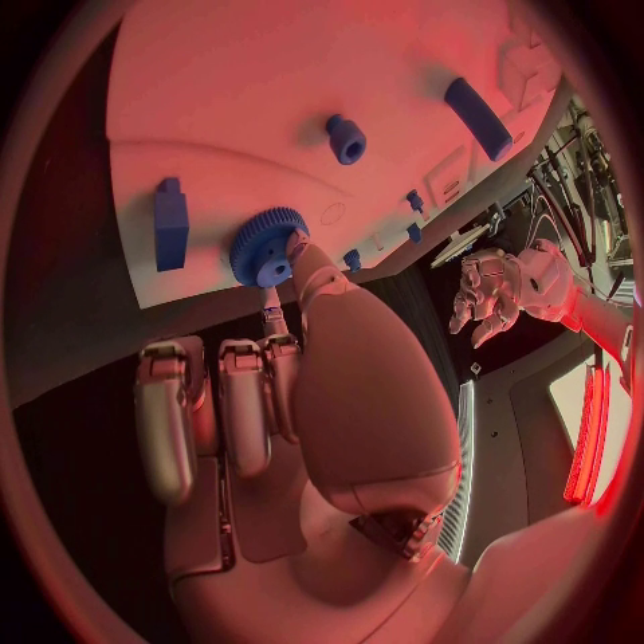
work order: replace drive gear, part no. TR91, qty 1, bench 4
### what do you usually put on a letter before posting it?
a stamp

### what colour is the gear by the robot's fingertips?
the gear is blue.

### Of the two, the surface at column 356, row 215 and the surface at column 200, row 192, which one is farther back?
the surface at column 356, row 215

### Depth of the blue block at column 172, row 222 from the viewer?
around 4.8 cm

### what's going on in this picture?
a robot hand is reaching for a toothed part on a pale board with several other small parts, all under reddish light, while another robot hand hovers off to the right.

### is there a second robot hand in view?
yes, there's another one over on the right.

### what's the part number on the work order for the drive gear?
the part number is TR91.

